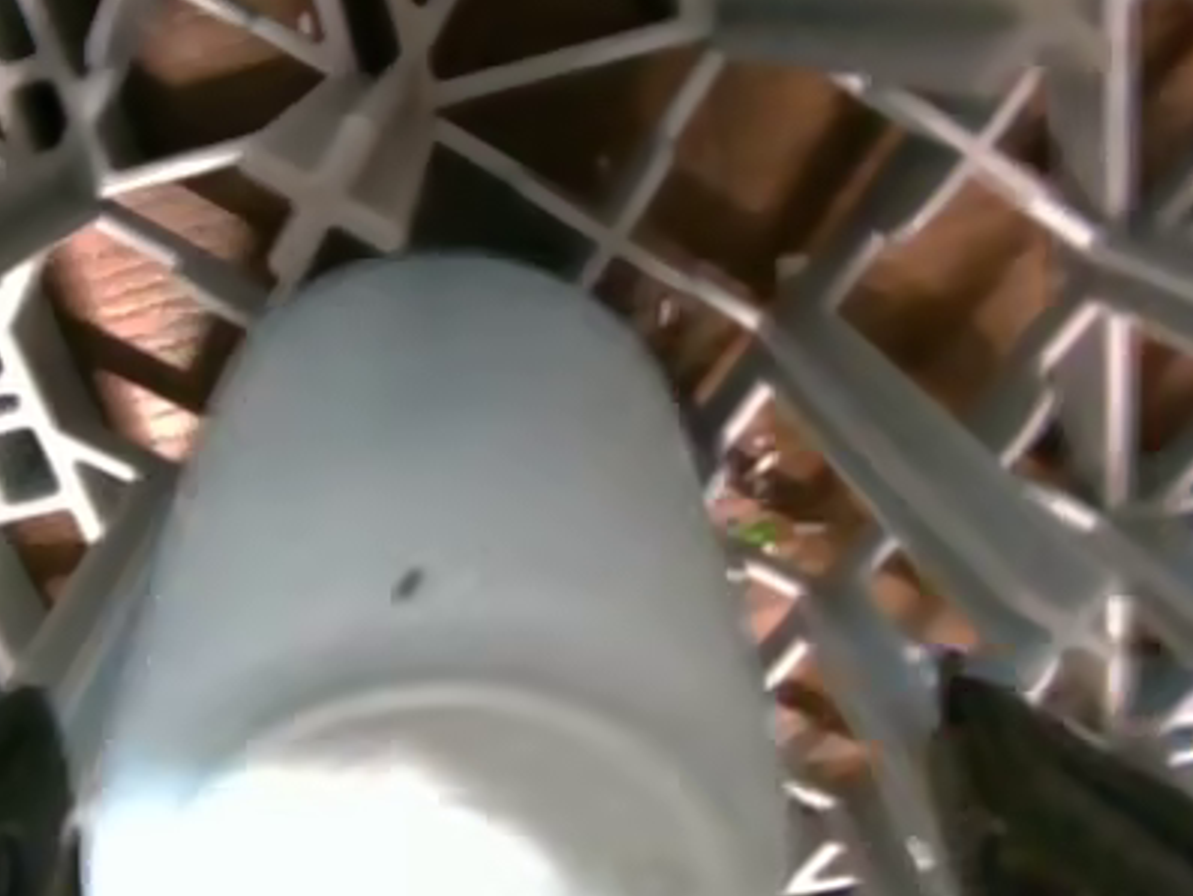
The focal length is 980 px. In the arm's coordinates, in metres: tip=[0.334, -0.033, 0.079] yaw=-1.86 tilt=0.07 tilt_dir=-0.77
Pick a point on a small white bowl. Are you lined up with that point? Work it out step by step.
Small white bowl: pixel (431, 566)
Going straight down, the gripper lands at: (464, 453)
Error right in the picture: about -0.004 m
Error up in the picture: about 0.027 m, after correcting for the viewing angle (in raw pixels, the point is below the landing spot)
Picture right, in the arm's axes = (cos(yaw), sin(yaw)) = (cos(-1.86), sin(-1.86)) = (-0.285, -0.958)
Picture up, in the arm's axes = (-sin(yaw), cos(yaw)) = (0.958, -0.285)
Move = error right * picture right + error up * picture up = -0.004 * (-0.285, -0.958) + 0.027 * (0.958, -0.285) = (0.027, -0.004) m
New position = tip + move = (0.334, -0.033) + (0.027, -0.004) = (0.361, -0.037) m
Length of the move = sqrt(0.027^2 + (-0.004)^2) = 0.027 m
Lined up (within 0.02 m)? 0.027 >= 0.02, so no
